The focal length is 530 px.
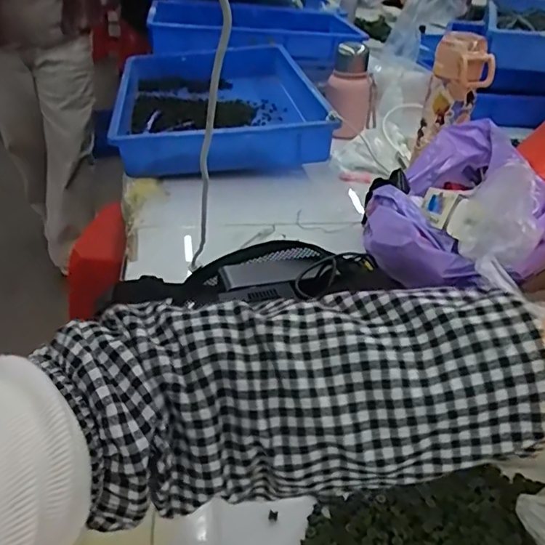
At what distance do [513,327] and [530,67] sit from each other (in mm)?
1065

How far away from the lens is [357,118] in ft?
3.479

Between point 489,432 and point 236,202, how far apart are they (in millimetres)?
721

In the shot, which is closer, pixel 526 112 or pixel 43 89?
pixel 526 112

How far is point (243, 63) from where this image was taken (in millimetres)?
1190

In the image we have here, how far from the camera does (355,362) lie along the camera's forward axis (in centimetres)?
27.6

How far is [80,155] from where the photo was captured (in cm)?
159.6

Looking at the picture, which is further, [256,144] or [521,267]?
[256,144]

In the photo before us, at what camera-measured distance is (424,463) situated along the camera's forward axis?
0.277 m

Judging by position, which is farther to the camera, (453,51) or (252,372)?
(453,51)

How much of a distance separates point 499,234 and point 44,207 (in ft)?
5.280

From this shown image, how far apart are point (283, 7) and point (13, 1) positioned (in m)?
0.739

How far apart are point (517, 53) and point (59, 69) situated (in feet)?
3.900

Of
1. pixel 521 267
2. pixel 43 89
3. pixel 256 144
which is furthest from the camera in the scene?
pixel 43 89

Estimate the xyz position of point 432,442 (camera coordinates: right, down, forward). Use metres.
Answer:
(0.082, 0.087, 0.269)

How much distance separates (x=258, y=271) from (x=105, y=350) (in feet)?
1.060

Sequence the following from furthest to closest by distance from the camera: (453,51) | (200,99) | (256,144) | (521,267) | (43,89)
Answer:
1. (43,89)
2. (200,99)
3. (256,144)
4. (453,51)
5. (521,267)

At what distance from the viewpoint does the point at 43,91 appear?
1.531 m

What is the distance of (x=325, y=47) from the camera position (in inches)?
50.94

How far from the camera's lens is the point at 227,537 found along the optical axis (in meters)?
0.377

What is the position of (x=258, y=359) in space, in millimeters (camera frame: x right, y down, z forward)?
(-8, 47, 286)

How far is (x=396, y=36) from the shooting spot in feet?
4.608

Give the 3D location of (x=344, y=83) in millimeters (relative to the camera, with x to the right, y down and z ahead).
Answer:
(141, -368, 1026)
